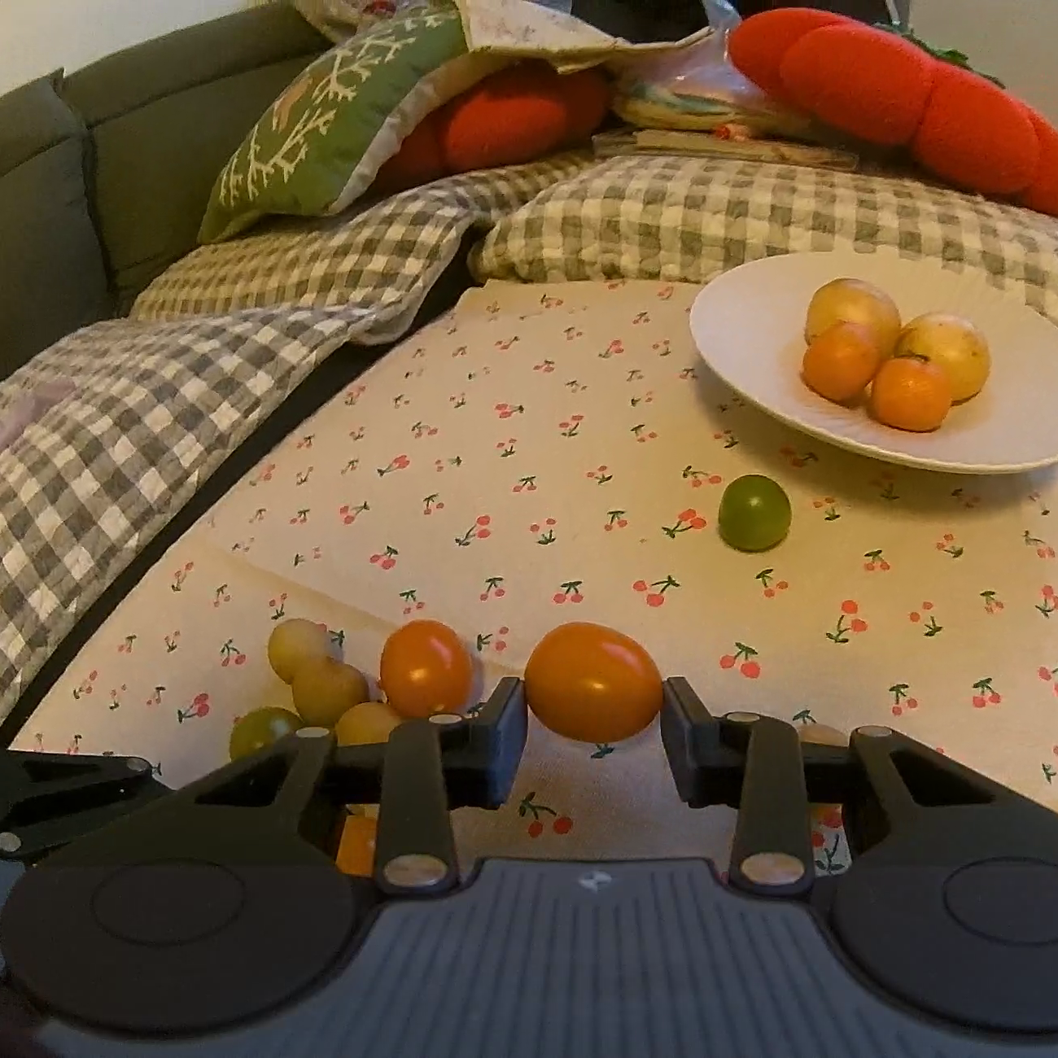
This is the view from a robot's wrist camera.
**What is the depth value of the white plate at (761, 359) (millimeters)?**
Approx. 277 millimeters.

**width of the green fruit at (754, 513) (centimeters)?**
Approx. 2.8 centimeters.

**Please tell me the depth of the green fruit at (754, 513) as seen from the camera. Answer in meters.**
Approx. 0.216 meters.

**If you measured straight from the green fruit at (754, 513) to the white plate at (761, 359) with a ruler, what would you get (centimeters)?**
Approx. 10.3 centimeters.

